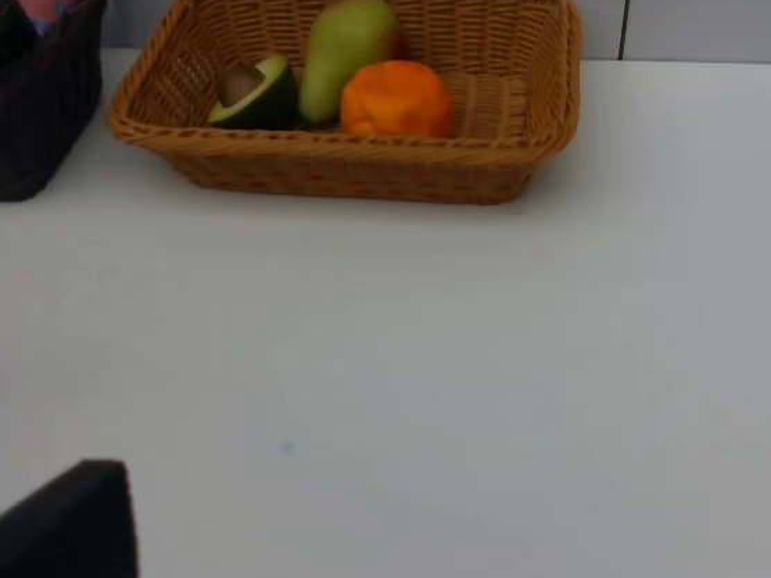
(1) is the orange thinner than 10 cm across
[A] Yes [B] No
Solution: A
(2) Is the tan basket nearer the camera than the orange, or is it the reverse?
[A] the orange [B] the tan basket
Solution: A
